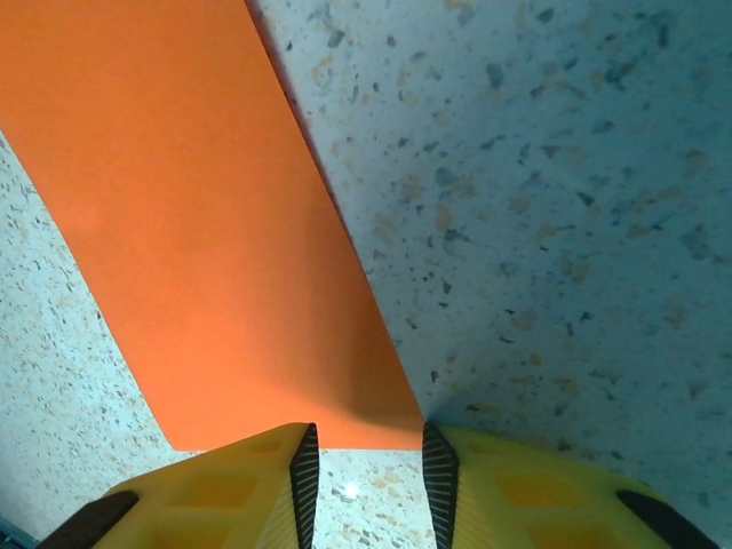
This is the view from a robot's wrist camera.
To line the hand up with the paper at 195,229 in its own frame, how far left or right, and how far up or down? left by 42 mm; up by 36 mm
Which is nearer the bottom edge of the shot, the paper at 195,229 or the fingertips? the fingertips
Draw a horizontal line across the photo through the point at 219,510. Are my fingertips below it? no
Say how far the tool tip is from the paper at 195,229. 63 mm
